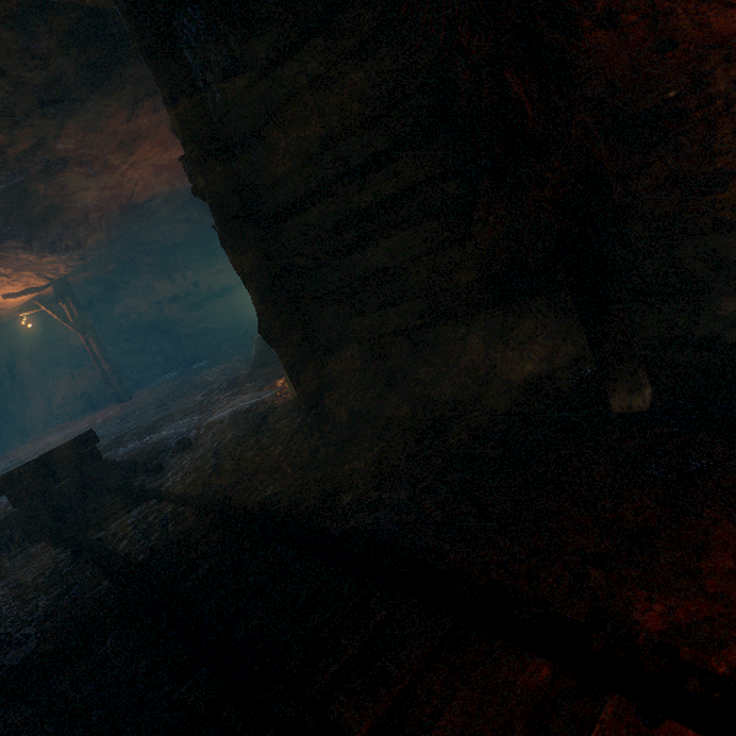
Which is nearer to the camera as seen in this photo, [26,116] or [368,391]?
[368,391]

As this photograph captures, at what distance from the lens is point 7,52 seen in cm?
490

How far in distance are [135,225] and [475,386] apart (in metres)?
13.5

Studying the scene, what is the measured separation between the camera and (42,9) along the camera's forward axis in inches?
187

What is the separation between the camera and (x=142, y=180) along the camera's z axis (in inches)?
410

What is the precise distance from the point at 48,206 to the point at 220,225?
7.97 m

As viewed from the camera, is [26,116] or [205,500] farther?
[26,116]

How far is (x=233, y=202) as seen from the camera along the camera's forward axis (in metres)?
4.04

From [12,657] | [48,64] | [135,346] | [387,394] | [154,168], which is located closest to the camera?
[12,657]

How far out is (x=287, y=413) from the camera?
5.86m

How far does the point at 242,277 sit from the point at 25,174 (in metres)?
6.26

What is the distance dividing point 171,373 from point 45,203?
1175 cm

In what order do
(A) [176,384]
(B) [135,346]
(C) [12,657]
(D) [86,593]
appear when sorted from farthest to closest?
(B) [135,346], (A) [176,384], (D) [86,593], (C) [12,657]

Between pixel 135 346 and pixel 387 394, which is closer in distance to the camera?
pixel 387 394

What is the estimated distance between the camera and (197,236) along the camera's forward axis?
58.8 ft

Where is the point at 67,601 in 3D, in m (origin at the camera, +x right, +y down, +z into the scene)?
(-2.20, 1.71, 3.36)

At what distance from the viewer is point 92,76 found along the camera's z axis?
5.91 m

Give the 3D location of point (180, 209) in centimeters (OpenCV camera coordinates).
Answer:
(-613, -519, 1493)

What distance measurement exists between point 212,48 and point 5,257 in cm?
1221

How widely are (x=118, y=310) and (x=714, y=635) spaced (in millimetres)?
24537

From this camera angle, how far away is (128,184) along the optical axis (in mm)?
10248

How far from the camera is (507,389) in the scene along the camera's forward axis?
4.08 m

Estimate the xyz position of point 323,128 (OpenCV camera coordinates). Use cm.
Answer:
(-36, -198, 380)
